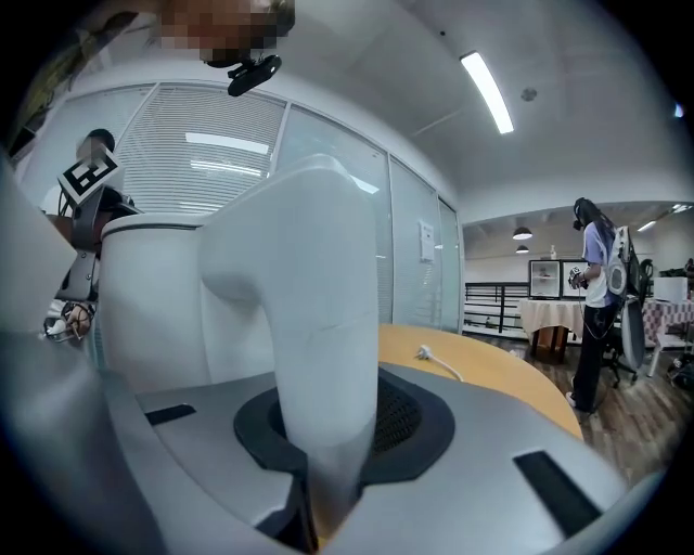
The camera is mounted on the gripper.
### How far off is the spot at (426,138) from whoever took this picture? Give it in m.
2.107

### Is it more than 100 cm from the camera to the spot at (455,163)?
Yes.

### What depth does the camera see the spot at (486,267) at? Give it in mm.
4415

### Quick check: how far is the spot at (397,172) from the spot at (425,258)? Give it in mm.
1026

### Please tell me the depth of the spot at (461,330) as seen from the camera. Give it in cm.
267.1

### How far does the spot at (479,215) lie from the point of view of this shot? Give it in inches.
96.2

